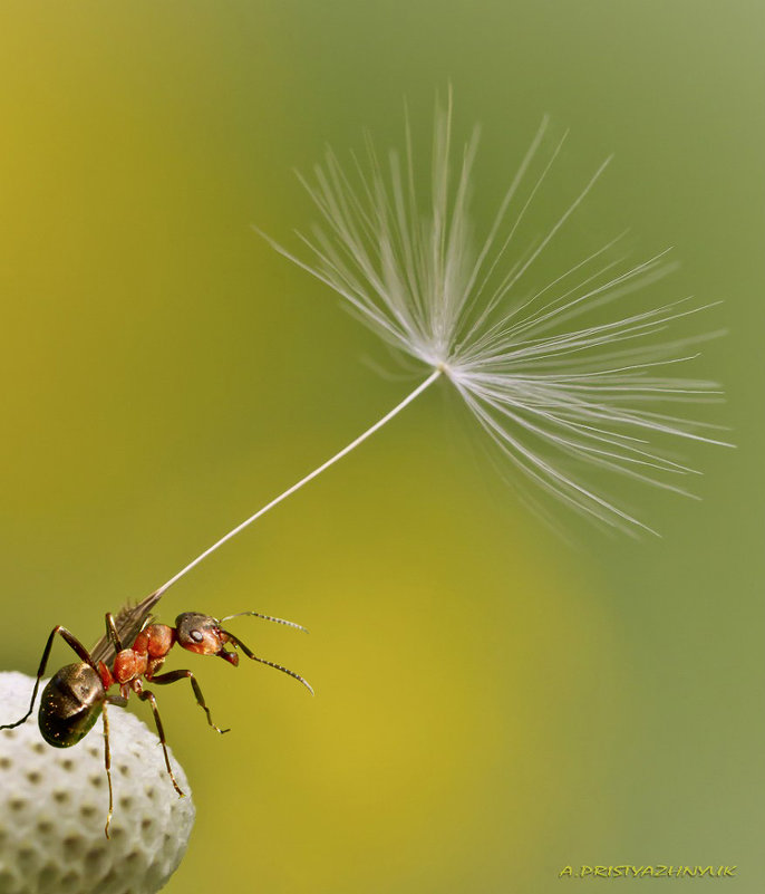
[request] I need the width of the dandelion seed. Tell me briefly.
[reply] My estimate is 1.0 cm.
